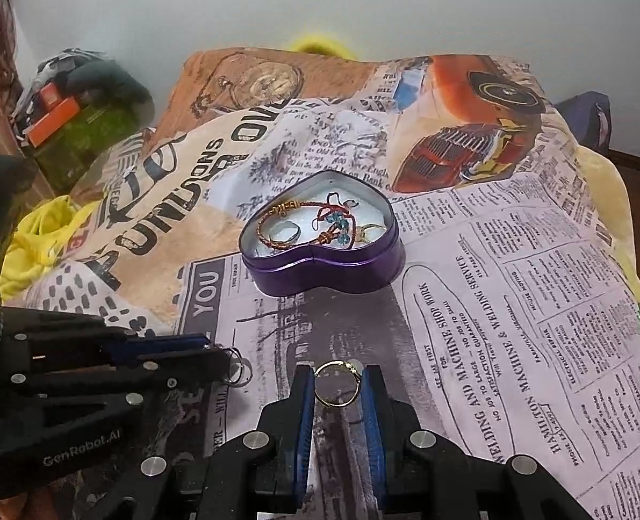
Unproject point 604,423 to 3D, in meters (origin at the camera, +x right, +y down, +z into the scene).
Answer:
(0.137, 0.074, 0.100)

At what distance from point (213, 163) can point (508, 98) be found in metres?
0.48

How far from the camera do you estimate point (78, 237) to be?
1.073 ft

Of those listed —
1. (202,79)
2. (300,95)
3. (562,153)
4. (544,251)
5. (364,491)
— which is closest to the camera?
(364,491)

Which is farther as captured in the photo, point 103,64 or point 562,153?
point 103,64

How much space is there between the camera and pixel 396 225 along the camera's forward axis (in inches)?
7.43

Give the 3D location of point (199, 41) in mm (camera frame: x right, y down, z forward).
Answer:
(-542, -996, 1182)

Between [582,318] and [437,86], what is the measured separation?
19.78 inches

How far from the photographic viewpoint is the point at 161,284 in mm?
230

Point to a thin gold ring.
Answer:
(338, 383)

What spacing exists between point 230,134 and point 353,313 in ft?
0.85

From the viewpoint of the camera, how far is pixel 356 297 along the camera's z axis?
0.638 ft

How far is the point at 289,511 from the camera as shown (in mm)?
60

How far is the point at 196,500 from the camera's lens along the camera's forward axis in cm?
5.8

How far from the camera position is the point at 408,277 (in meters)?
0.20

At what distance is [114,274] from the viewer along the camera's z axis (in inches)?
8.63

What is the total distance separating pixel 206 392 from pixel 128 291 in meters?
0.11

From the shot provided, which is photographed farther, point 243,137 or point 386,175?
point 243,137
